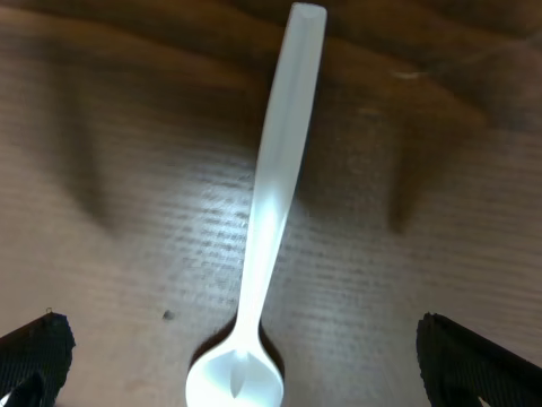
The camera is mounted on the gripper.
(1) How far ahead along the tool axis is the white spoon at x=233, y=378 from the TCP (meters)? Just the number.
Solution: 0.02
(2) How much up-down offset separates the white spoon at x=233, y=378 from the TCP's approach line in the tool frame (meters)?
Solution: down by 0.05
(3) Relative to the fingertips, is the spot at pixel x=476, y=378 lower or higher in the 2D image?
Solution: lower
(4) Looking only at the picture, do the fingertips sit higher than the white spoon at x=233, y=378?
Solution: yes
